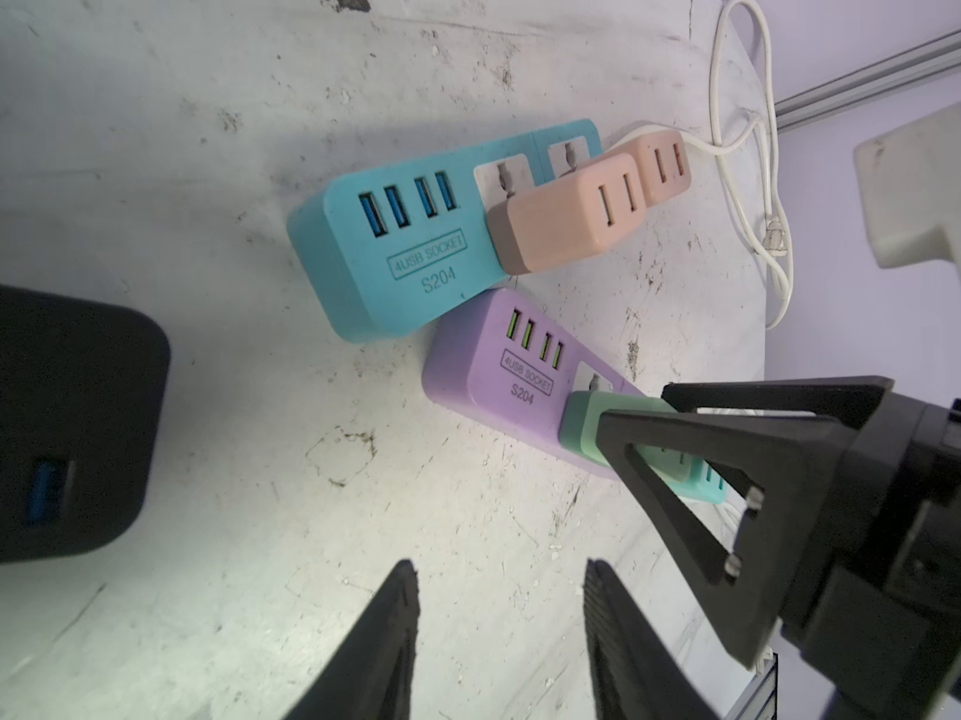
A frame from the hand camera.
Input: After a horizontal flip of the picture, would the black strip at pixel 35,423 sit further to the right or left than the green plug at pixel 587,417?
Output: right
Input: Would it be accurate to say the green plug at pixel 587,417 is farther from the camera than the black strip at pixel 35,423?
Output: yes
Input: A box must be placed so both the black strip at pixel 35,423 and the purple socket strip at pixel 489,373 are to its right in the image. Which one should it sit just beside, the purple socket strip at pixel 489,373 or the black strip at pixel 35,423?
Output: the black strip
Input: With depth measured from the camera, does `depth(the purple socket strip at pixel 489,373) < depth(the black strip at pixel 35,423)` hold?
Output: no
